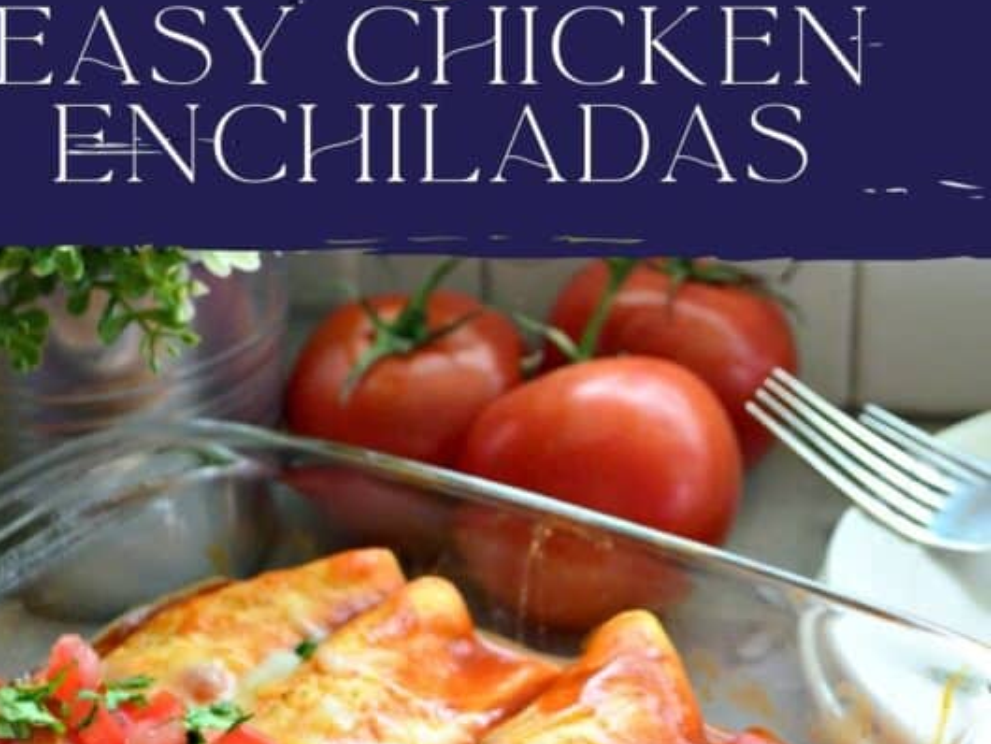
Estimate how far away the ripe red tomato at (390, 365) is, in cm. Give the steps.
Edge pixels: (290, 375), (520, 375)
True size: about 6.3 cm
Size in pixels = 520 - 290 = 230 px
Focal length: about 3970 px
Depth = focal length * true size / size in pixels = 3970 * 6.3 / 230 = 108.7 cm
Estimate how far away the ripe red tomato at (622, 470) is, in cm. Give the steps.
Edge pixels: (459, 463), (743, 463)
True size: about 7.4 cm
Size in pixels = 743 - 459 = 284 px
Depth = focal length * true size / size in pixels = 3970 * 7.4 / 284 = 103.4 cm
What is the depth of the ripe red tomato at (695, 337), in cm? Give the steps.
Edge pixels: (556, 297), (766, 445)
True size: about 7.1 cm
Size in pixels = sqrt((766 - 556)^2 + (445 - 297)^2) = 257 px
Depth = focal length * true size / size in pixels = 3970 * 7.1 / 257 = 109.7 cm
